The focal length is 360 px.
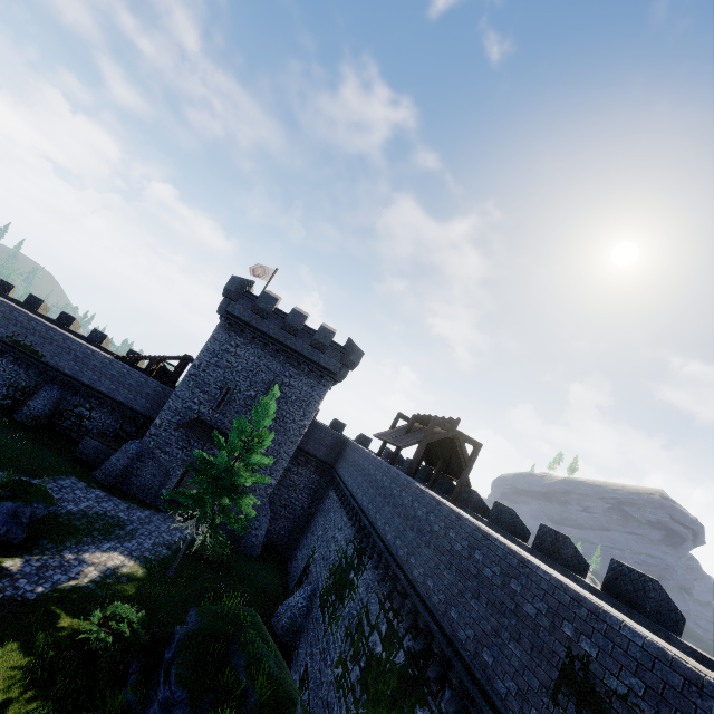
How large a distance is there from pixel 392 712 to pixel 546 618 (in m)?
6.20

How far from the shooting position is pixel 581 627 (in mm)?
6090

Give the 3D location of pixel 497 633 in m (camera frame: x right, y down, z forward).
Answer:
(2.95, 5.81, 7.51)

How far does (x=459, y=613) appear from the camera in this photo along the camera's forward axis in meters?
8.76

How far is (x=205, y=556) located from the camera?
21562mm

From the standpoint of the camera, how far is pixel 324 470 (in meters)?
30.1

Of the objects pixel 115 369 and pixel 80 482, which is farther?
pixel 115 369

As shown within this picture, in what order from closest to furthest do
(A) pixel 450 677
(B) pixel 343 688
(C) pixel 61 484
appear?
(A) pixel 450 677 → (B) pixel 343 688 → (C) pixel 61 484

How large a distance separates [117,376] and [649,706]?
33.0m

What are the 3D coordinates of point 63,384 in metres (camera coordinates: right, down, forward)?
(-22.90, 2.13, 27.81)

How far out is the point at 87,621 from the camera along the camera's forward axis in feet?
42.9

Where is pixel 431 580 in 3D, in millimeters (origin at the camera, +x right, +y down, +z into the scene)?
(2156, 6501, 10375)

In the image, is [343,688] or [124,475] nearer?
[343,688]

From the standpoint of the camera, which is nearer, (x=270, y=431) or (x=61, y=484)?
(x=61, y=484)

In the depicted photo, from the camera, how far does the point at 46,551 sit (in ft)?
50.2

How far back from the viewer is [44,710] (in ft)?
32.8

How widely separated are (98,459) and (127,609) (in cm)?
1657

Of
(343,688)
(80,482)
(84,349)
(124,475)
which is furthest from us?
(84,349)

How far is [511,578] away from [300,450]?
23554 mm

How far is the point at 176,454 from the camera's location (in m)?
25.7

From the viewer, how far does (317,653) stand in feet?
51.2

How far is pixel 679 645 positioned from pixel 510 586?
4.08 m

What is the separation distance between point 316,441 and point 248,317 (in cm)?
1158
